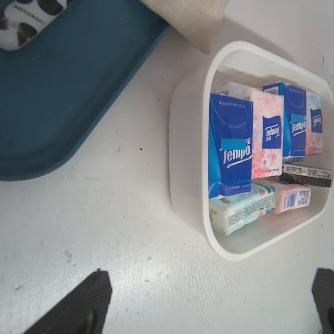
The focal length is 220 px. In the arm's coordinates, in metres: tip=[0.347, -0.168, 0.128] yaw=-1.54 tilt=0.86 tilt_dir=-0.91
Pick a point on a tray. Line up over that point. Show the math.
Tray: pixel (3, 92)
Spot straight below the gripper: (103, 214)
Error right in the picture ≈ -0.060 m
Error up in the picture ≈ 0.080 m
Picture right, in the arm's axes = (cos(yaw), sin(yaw)) = (cos(-1.54), sin(-1.54)) = (0.031, -1.000)
Picture up, in the arm's axes = (-sin(yaw), cos(yaw)) = (1.000, 0.031)
Move = error right × picture right + error up × picture up = -0.060 × (0.031, -1.000) + 0.080 × (1.000, 0.031) = (0.078, 0.062) m
New position = tip + move = (0.347, -0.168) + (0.078, 0.062) = (0.425, -0.106) m
Length of the move = √(0.078² + 0.062²) = 0.100 m
Lined up before moving (within 0.02 m)? 0.100 ≥ 0.02, so no
